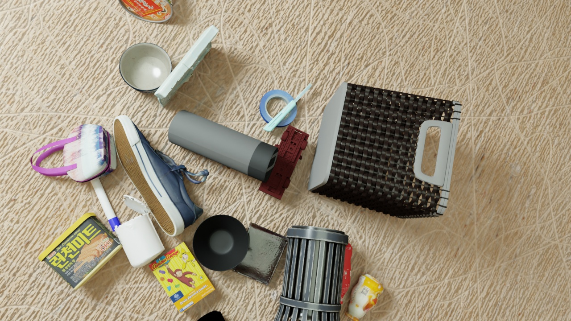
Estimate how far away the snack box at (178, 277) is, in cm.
91.4
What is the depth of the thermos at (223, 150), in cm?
91.7
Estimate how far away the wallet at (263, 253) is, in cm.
95.5
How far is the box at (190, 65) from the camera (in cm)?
93.3
